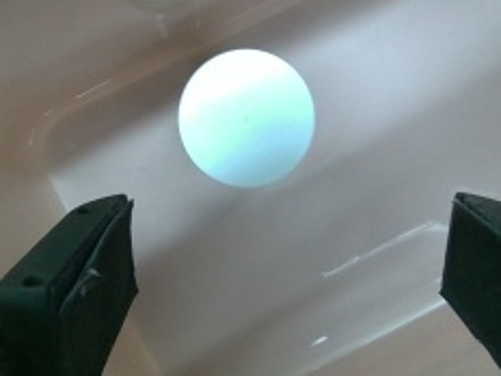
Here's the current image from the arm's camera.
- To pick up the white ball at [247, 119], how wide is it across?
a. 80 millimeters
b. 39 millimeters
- b.
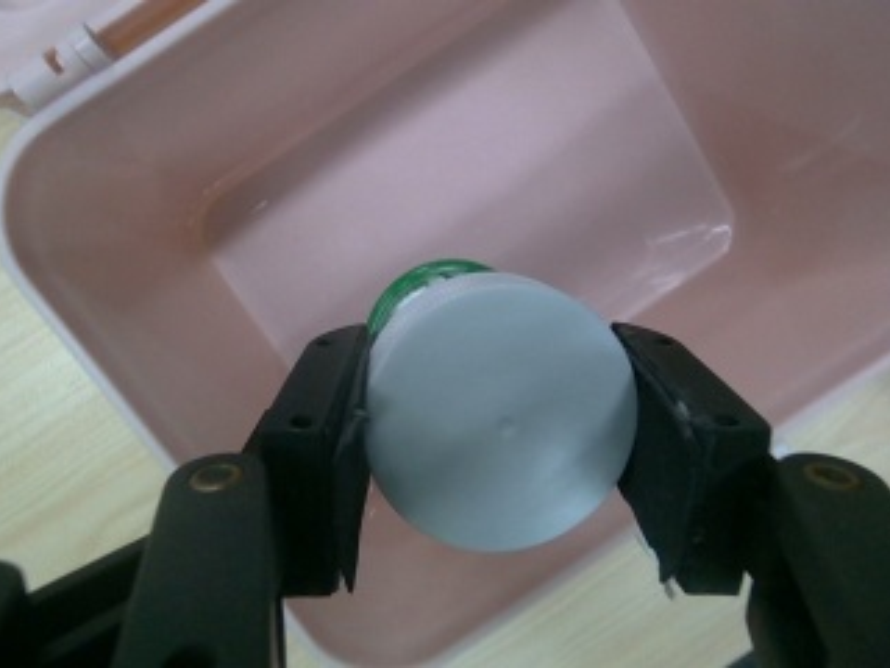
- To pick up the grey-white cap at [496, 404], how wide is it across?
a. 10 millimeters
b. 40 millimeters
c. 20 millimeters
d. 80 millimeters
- b.
